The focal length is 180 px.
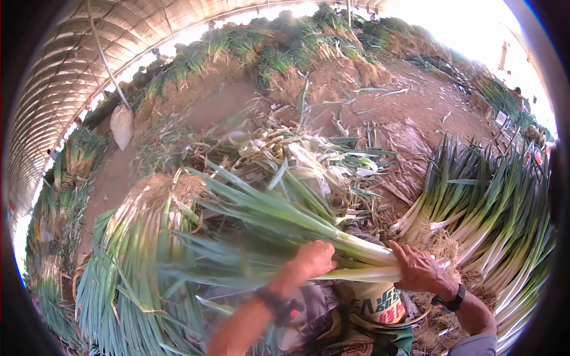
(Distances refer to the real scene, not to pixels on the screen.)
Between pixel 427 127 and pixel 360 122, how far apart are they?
604mm

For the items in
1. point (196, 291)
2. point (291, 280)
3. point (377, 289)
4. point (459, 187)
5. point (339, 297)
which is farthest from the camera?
point (459, 187)

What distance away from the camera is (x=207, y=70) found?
165.8cm

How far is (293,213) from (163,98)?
2287 mm

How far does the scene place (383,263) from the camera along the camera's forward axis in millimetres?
352

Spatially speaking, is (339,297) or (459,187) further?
(459,187)

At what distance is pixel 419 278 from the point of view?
0.913 ft

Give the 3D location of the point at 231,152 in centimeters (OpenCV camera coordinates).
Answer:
(-35.9, -22.1, 116.7)

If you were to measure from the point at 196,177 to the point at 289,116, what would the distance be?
96.8 cm

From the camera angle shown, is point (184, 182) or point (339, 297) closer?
point (339, 297)

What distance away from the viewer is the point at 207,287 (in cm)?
52.4

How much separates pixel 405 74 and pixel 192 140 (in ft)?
8.132

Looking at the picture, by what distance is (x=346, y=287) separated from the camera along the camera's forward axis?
0.464 meters

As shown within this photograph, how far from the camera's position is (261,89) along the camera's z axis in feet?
5.431

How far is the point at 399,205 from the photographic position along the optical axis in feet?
2.850

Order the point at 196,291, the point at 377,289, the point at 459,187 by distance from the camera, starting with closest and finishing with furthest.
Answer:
the point at 377,289
the point at 196,291
the point at 459,187

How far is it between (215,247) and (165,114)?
2107 millimetres

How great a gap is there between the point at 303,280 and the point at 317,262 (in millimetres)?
46

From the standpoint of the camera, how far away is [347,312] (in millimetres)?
416

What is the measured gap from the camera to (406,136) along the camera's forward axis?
109.3 cm

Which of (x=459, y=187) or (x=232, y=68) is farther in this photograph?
(x=232, y=68)

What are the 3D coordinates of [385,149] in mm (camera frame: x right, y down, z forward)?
(674, -244, 1085)

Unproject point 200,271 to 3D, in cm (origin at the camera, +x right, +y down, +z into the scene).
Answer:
(-25.7, 26.2, 46.7)
